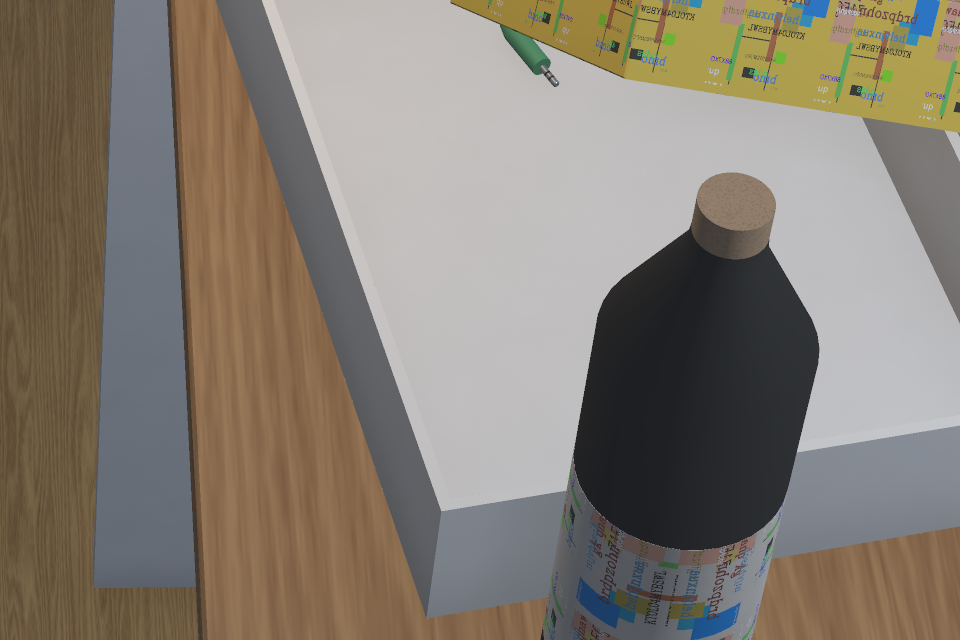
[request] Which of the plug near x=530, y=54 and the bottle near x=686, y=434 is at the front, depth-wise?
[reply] The bottle is in front.
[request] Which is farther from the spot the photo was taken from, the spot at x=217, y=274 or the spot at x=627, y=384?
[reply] The spot at x=217, y=274 lies farther out.
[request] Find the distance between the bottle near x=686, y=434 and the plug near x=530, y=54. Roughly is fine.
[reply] It comes to 0.5 m.
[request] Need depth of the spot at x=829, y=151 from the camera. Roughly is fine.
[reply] Depth: 1.9 m.
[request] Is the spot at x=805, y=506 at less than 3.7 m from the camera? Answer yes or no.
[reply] yes
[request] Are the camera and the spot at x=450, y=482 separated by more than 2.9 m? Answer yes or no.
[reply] no
